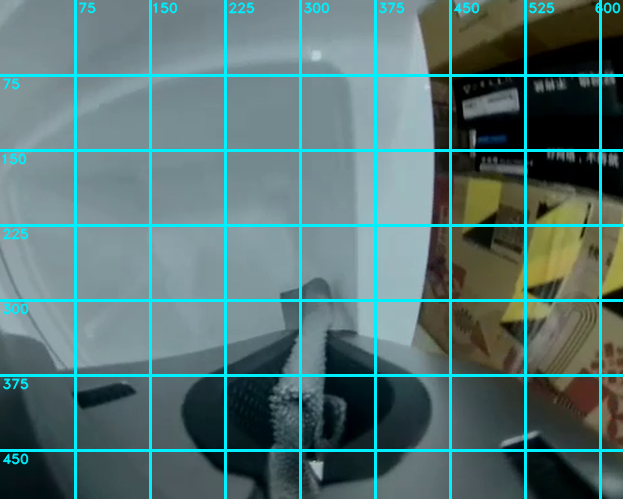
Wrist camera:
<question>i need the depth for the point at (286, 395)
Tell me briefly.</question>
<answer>Looks like 71 millimeters.</answer>
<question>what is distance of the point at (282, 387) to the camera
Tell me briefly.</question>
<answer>75 millimeters.</answer>
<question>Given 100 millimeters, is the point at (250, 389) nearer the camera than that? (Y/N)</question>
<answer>Y</answer>
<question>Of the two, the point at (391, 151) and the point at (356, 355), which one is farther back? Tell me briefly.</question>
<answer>The point at (391, 151).</answer>
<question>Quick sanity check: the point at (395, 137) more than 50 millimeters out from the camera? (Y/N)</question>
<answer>Y</answer>
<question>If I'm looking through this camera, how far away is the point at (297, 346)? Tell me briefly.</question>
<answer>It's roughly 97 millimeters from the lens.</answer>
